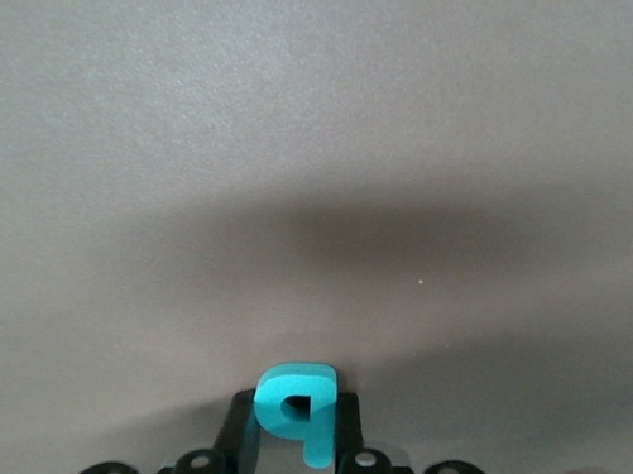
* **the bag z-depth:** No bag visible
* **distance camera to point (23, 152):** 5.6 in
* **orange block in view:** Nope
